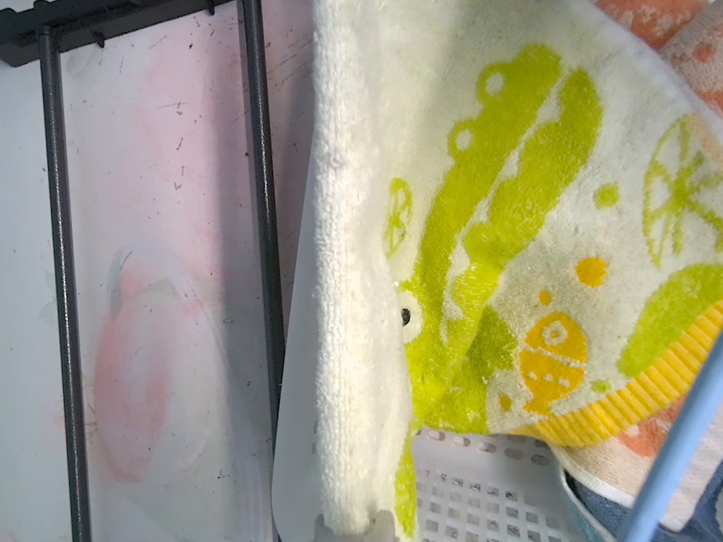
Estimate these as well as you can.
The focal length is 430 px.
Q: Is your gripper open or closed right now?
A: Closed on some fabric
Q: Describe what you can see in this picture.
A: A white towel with a green crocodile, a yellow fish and a yellow edge hangs over a white perforated basket with other fabrics, beside dark rods and a pale surface with pinkish smears.
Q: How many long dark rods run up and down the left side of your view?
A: There are two long dark rods.
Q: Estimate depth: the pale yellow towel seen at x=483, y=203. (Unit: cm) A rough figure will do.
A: 20
